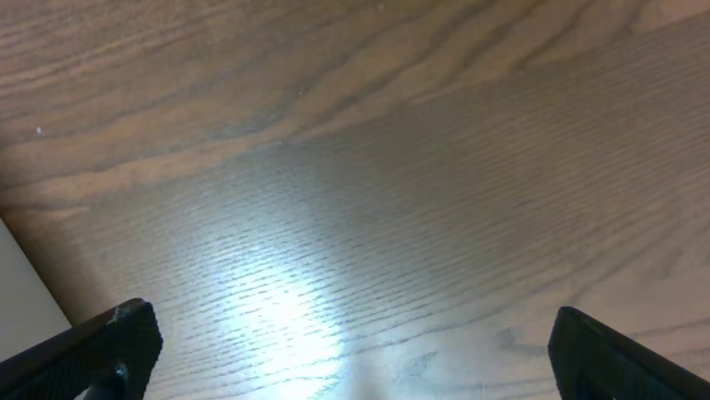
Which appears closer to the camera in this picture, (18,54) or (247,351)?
(18,54)

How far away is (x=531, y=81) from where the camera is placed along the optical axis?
25.7 centimetres

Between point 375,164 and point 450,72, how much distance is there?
0.07 meters

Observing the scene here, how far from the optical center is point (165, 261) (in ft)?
0.89

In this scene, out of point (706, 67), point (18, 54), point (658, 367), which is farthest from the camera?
point (706, 67)

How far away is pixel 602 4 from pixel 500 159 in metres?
0.11

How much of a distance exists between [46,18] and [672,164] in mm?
406

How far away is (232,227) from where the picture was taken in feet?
0.88

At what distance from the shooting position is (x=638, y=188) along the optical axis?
0.935ft

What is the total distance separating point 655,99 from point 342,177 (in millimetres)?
211

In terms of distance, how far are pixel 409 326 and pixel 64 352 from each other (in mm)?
259

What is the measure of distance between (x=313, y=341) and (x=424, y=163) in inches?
5.93

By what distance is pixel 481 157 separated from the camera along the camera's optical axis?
0.27 metres

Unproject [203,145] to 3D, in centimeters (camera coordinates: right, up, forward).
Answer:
(-9.4, 3.4, 25.2)

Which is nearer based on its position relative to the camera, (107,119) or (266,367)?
(107,119)

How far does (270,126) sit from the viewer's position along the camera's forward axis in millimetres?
252

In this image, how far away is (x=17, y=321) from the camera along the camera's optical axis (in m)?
0.24

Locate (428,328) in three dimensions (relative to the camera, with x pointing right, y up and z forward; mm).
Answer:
(54, -94, 304)

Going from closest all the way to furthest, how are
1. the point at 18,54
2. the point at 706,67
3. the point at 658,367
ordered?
the point at 658,367 < the point at 18,54 < the point at 706,67

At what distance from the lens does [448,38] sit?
0.804 ft

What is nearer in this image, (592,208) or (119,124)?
(119,124)

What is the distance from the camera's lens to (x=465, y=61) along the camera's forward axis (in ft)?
0.82

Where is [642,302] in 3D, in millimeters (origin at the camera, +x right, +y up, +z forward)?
(218, -77, 313)
